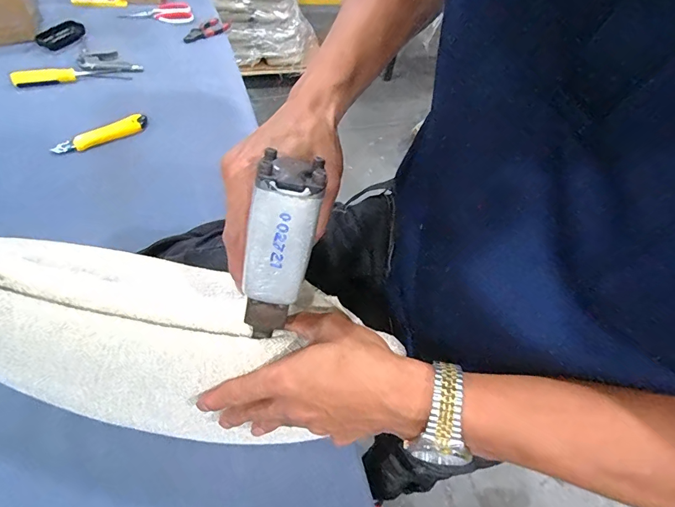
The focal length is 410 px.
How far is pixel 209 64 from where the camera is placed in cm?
94.6

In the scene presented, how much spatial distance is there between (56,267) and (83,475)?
0.22m

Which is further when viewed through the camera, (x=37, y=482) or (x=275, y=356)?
(x=37, y=482)

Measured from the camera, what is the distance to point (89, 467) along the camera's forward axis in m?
0.39

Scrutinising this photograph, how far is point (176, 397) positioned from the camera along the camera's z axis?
1.087 feet

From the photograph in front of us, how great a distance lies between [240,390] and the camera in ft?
0.98

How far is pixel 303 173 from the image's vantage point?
9.35 inches

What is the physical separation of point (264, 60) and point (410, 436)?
2282 mm

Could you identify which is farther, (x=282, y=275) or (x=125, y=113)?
(x=125, y=113)

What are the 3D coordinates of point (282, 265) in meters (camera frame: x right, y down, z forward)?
(-0.035, 0.008, 0.255)

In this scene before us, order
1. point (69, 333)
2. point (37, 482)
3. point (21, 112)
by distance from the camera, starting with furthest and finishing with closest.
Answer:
point (21, 112)
point (37, 482)
point (69, 333)

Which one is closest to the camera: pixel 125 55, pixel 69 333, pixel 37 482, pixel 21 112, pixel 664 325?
pixel 664 325

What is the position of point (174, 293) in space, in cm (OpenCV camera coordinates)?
(-13.5, 3.3, 32.7)

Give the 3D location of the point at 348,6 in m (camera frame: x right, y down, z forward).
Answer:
(0.007, -0.191, 0.321)

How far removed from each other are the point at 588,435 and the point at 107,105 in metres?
0.90

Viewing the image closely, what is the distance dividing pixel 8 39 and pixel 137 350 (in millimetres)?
1092

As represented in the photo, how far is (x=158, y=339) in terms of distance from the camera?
289 millimetres

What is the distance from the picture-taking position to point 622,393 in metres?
0.23

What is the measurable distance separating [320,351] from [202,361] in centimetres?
9.0

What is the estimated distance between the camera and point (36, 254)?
0.30m

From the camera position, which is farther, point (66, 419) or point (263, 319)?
point (66, 419)

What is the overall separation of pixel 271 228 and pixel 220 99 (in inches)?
30.05

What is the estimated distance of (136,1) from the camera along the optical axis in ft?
3.47
